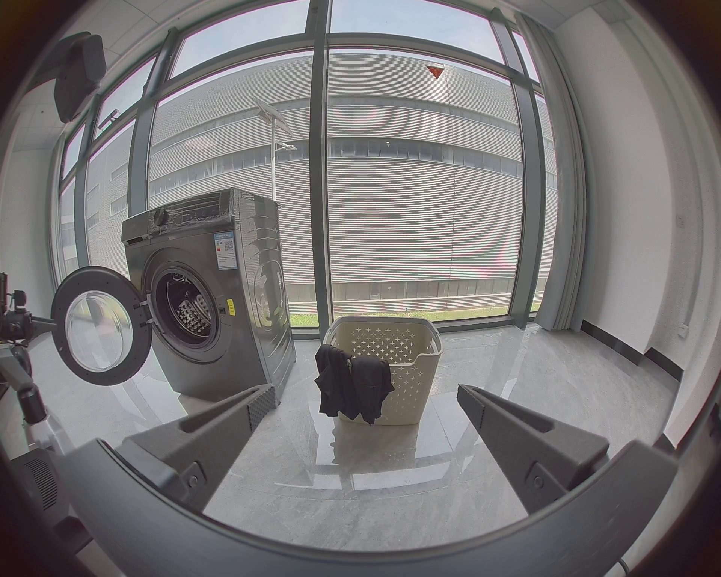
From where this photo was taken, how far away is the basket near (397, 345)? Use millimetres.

792mm.

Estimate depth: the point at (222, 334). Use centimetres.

58.0cm.

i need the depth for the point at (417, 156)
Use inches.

39.8in.

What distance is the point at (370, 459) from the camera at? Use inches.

20.2in.

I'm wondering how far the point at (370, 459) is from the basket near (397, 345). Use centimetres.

44.5cm.

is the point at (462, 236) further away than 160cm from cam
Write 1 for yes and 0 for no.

0

